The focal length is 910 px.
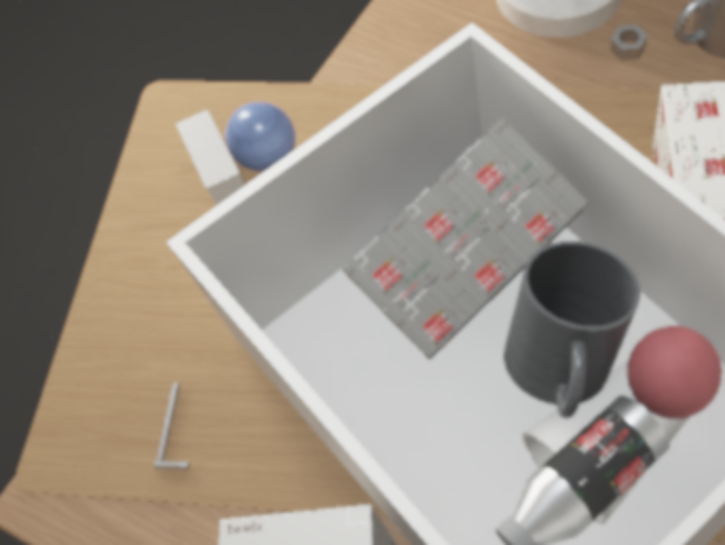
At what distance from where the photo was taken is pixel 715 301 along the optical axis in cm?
68.1

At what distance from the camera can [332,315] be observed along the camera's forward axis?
82.9 centimetres

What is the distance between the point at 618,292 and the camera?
2.127 ft

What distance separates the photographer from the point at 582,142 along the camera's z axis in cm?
70.0

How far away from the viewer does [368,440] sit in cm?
76.4

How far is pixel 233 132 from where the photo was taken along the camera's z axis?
0.882m

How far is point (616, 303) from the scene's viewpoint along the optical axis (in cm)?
65.4

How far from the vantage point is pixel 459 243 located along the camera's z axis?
682 mm

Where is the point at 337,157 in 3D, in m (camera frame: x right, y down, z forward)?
(-0.019, -0.092, 0.738)

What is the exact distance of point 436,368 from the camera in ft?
2.574
